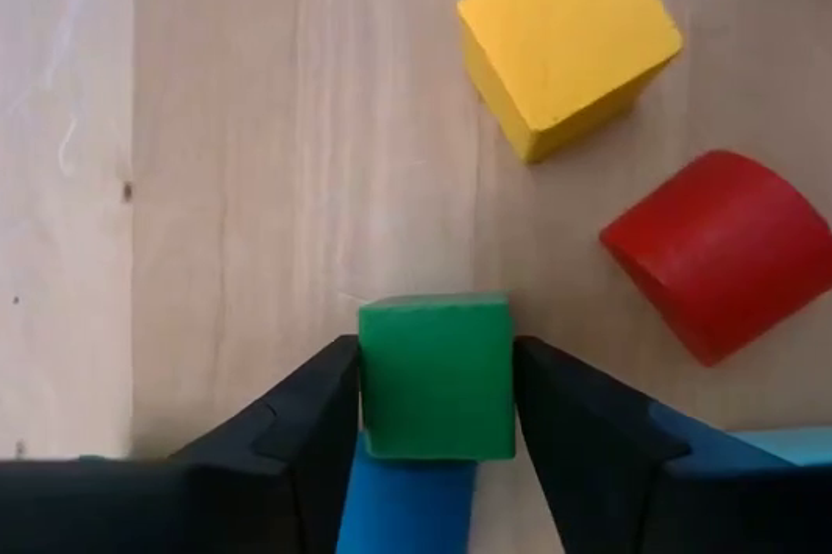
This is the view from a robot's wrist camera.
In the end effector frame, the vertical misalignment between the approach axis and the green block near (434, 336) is 0.013 m up.
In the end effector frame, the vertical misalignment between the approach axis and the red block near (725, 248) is 0.028 m up.
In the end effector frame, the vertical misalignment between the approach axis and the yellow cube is 0.063 m up.
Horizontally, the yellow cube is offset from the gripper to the right.
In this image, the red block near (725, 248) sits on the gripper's right.
